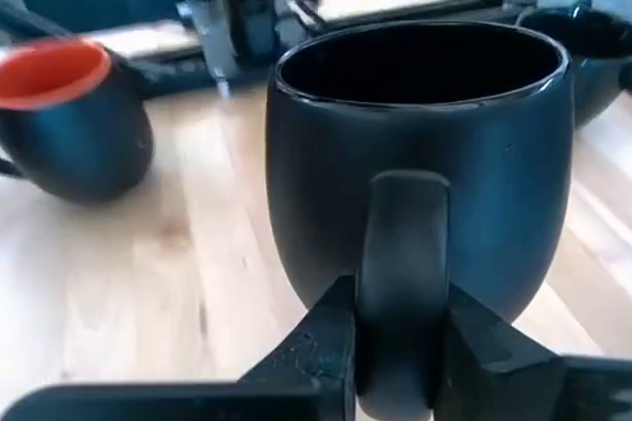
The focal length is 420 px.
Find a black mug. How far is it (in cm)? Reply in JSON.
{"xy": [55, 139], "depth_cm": 28.4}
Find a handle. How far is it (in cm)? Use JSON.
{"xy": [402, 288], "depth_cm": 8.3}
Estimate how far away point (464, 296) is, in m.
0.093
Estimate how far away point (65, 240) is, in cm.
33.1
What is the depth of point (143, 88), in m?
0.446
